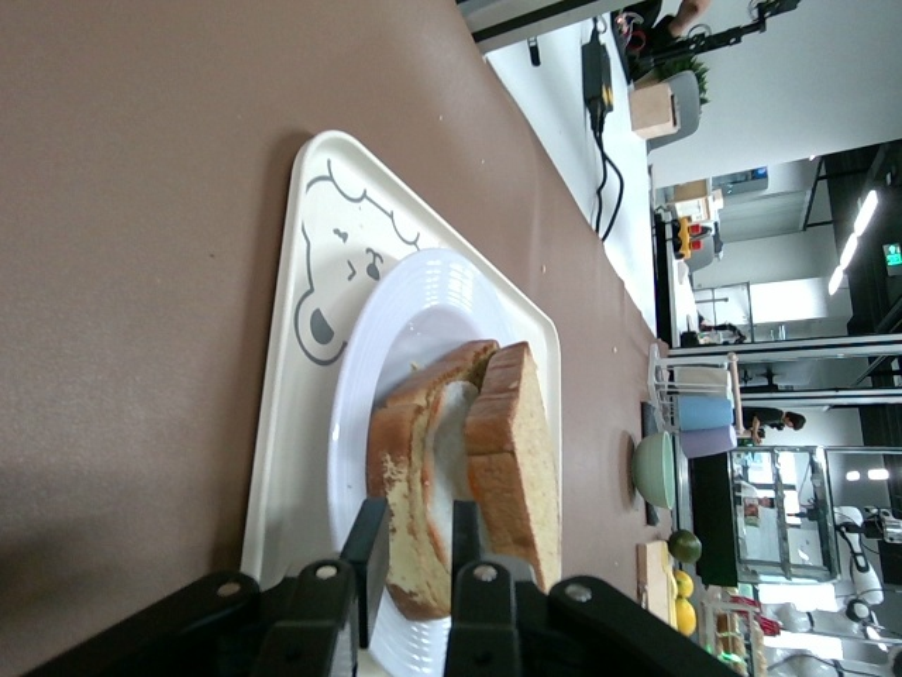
### Is the gripper pointing at the slice near (x=512, y=468) tightly enough, meaning within 5.1 centimeters?
[A] No [B] Yes
[B]

### Is the gripper pointing at the plate near (x=433, y=303) tightly enough, meaning within 3.8 centimeters?
[A] No [B] Yes
[A]

### How much further along its pointing direction must the tool tip go to reach the level of the slice near (x=512, y=468)?
[A] 3.1 centimeters [B] 1.9 centimeters [C] 8.2 centimeters [D] 5.0 centimeters
[D]

### Determine the axial distance between the fingertips and the plate near (x=433, y=303).
[A] 26.9 centimeters [B] 13.7 centimeters [C] 53.0 centimeters
[B]

